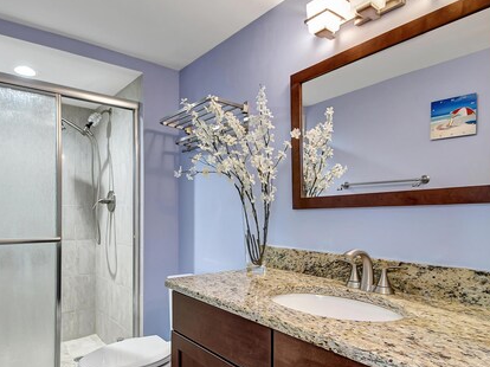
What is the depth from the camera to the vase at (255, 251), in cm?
151.5
